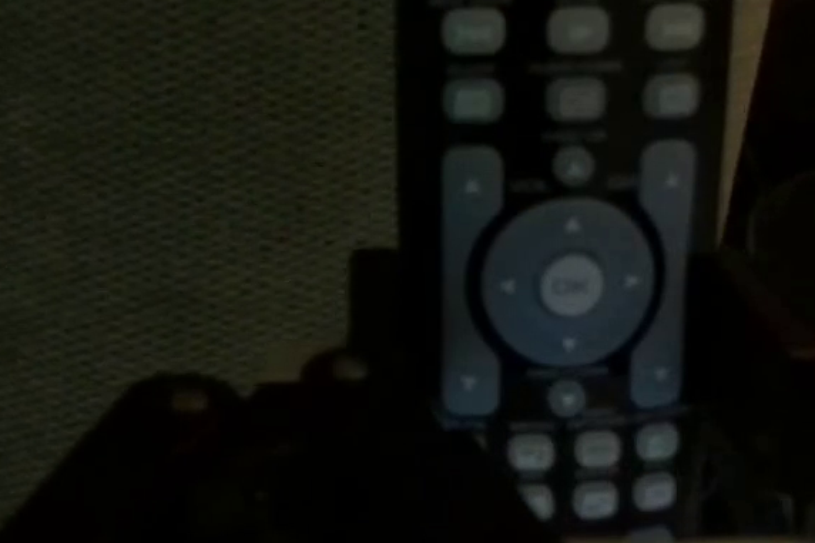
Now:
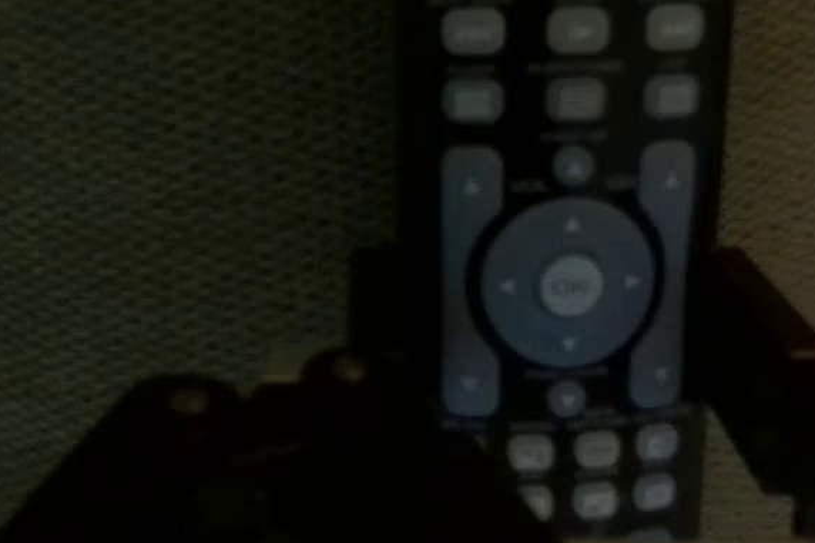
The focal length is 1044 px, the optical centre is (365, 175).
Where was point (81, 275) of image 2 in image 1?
[64, 171]
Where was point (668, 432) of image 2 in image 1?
moved
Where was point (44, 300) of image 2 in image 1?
[28, 189]
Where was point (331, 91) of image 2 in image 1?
[287, 41]
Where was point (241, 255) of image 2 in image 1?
[201, 165]
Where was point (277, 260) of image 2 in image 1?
[229, 171]
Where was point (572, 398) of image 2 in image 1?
moved
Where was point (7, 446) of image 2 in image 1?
out of view
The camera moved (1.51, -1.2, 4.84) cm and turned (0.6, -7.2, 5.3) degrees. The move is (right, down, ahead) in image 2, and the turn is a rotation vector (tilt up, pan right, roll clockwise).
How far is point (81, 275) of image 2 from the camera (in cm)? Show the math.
Match in image 1: (64, 171)
Lens distortion: small
Without the rotation = (64, 171) rotated by (-0.6, 7.2, -5.3) degrees = (203, 203)
Disparity in x = 203 - 81 = 122 px
Pixels from centre = 203 - 365 = -162 px
Depth = (focal length × move right - pixels from centre × move ahead) / disparity = (1044 × 1.51 - (-162) × 4.84) / 122 = (1576.44 - (-784.08)) / 122 = 2360.52 / 122 = 19.3 cm
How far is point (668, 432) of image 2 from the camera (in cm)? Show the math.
Match in image 1: it moved, so can't triangulate
Depth by eye ≈ 15.8 cm
